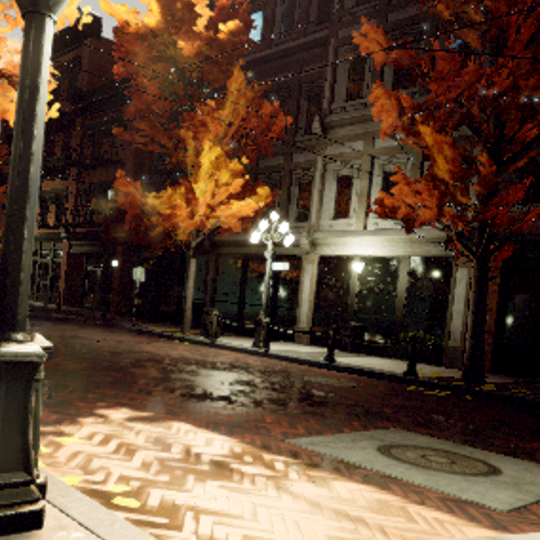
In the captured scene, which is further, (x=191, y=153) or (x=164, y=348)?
(x=191, y=153)

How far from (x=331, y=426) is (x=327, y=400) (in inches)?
84.3

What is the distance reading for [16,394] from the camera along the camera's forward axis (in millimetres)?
2625

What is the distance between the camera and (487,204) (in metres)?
12.6

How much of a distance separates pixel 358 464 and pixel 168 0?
14209 mm

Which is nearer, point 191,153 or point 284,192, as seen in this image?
point 191,153

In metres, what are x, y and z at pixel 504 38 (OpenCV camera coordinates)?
(4.10, -4.15, 12.41)

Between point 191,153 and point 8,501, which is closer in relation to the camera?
point 8,501

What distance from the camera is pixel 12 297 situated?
2.65 m

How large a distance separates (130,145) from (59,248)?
7625 mm

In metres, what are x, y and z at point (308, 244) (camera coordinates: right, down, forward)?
(1.08, -0.76, 20.30)

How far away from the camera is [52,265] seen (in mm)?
31723

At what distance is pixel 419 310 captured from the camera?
18.1 meters

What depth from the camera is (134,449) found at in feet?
16.0

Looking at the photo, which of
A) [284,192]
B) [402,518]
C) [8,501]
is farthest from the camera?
[284,192]

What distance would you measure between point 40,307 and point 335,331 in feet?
59.6

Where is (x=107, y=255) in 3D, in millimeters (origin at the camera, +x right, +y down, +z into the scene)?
(-7820, -635, 28092)

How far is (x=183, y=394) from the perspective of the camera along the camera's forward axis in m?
8.07

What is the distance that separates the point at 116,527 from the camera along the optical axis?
2806mm

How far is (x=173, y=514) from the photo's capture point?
3537 millimetres

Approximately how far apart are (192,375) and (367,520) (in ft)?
21.4

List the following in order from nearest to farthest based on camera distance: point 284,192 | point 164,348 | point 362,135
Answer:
1. point 164,348
2. point 362,135
3. point 284,192

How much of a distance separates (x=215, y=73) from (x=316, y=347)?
29.5ft
